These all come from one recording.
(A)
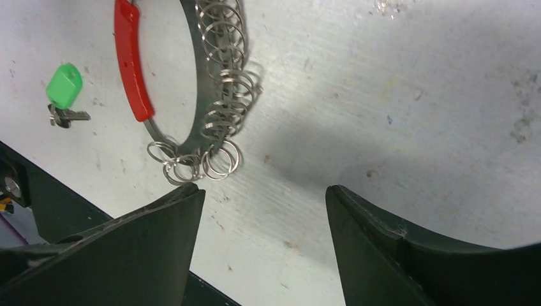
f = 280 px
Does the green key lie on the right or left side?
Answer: left
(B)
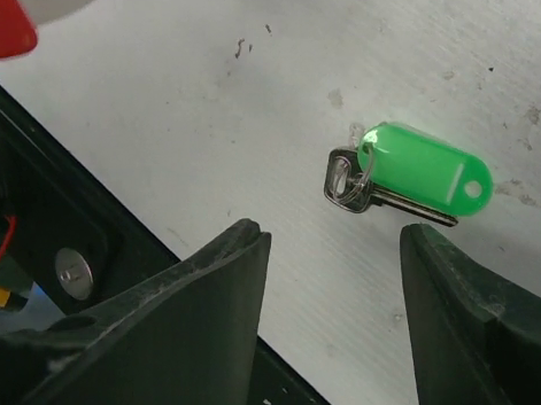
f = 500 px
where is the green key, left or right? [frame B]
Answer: right
